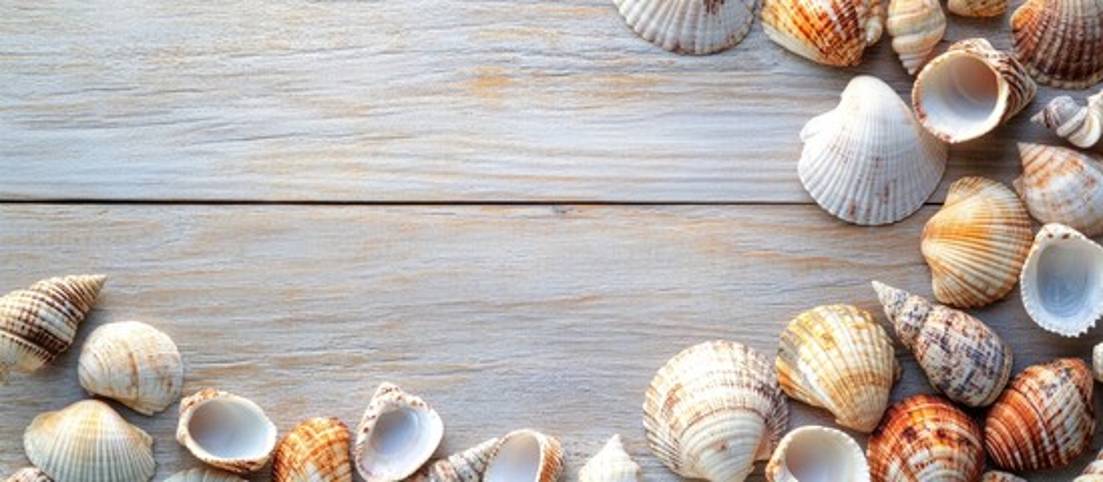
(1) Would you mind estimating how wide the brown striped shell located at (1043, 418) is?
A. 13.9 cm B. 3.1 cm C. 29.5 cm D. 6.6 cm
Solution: B.
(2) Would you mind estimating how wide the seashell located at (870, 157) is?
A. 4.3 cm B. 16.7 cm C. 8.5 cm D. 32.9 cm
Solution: A.
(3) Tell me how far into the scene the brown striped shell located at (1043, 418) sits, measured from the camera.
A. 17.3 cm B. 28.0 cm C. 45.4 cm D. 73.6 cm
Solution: D.
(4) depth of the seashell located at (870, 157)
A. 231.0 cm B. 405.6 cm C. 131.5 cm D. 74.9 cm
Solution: D.
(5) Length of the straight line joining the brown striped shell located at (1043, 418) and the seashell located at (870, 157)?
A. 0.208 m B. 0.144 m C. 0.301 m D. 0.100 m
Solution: D.
